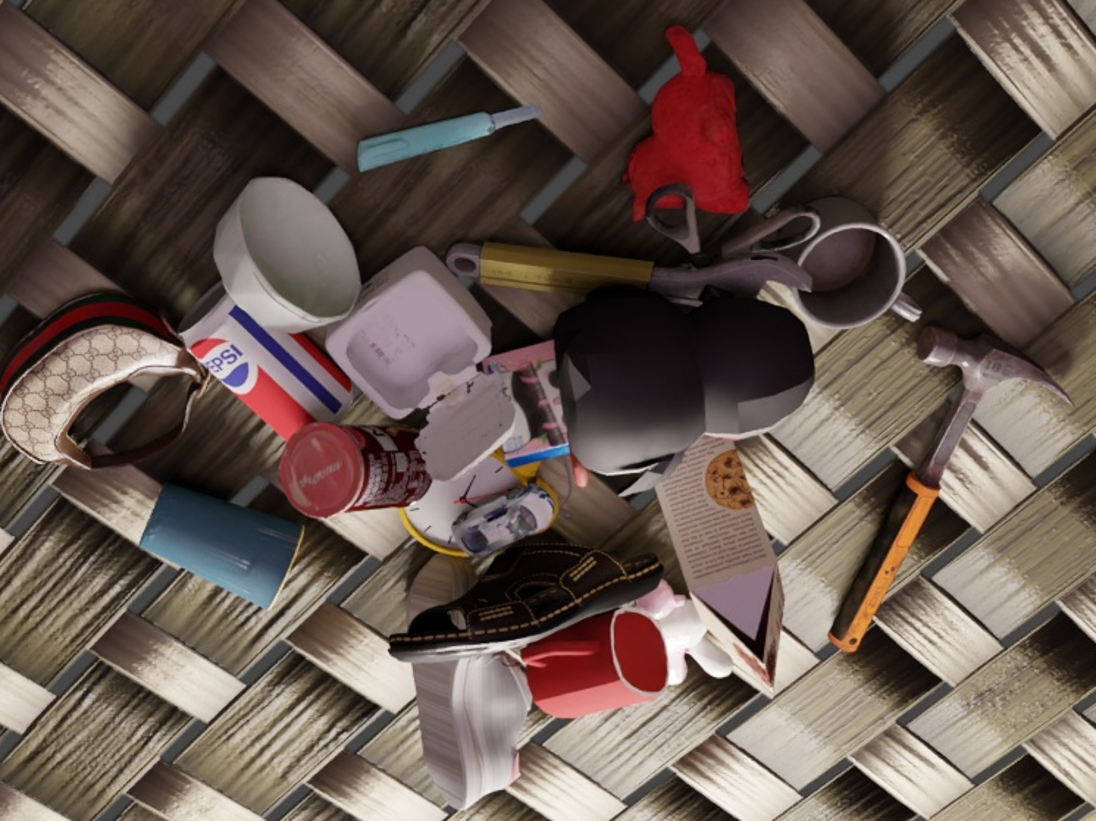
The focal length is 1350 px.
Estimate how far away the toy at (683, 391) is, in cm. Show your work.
Opposite edges: (555, 377), (815, 377)
Physical span ≈ 18.6 cm
Apparent span = 815 − 555 = 260 px
Distance = focal length × physical span / apparent span = 1350 × 18.6 / 260 = 96.6 cm
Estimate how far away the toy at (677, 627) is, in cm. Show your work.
Opposite edges: (667, 581), (704, 671)
Physical span ≈ 8.8 cm
Apparent span = √((704 − 667)² + (671 − 581)²) = 97 px
Distance = focal length × physical span / apparent span = 1350 × 8.8 / 97 = 122.5 cm
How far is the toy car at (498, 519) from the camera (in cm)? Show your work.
Opposite edges: (454, 543), (554, 496)
Physical span ≈ 9.0 cm
Apparent span = √((554 − 454)² + (543 − 496)²) = 110 px
Distance = focal length × physical span / apparent span = 1350 × 9.0 / 110 = 110.5 cm
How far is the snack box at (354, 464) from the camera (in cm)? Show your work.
Opposite edges: (277, 477), (430, 478)
Physical span ≈ 11.9 cm
Apparent span = √((430 − 277)² + (478 − 477)²) = 153 px
Distance = focal length × physical span / apparent span = 1350 × 11.9 / 153 = 105.0 cm
